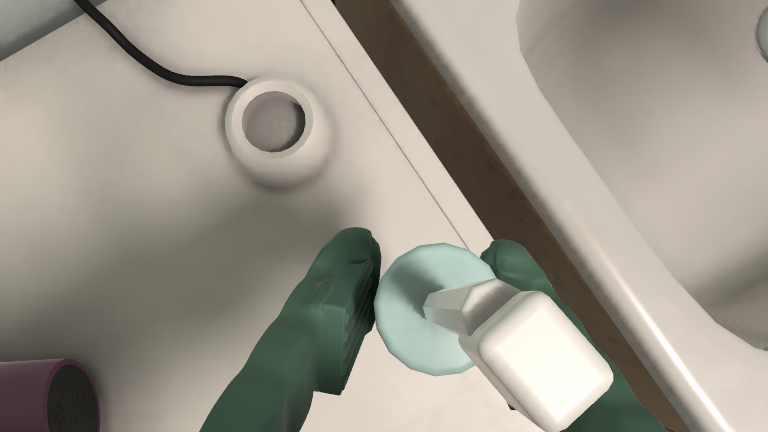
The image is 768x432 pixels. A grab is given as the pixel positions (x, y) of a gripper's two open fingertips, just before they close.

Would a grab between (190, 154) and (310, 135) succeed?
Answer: No

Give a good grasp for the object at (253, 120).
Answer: [[221, 168], [339, 105]]

